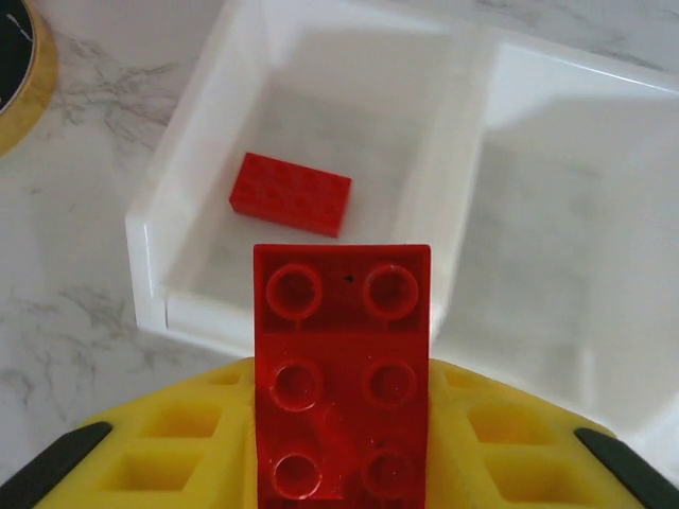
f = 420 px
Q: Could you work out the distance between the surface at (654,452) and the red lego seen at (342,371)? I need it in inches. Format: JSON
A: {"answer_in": 7.5}
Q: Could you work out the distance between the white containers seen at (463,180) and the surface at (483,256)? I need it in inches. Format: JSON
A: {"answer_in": 3.4}
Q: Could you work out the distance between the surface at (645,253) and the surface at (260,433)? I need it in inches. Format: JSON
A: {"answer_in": 9.2}
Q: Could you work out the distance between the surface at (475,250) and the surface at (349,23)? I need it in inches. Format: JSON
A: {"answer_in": 5.7}
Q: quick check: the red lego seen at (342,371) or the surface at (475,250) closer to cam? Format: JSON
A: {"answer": "red lego seen at (342,371)"}
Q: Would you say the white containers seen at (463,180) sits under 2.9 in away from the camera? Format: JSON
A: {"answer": false}
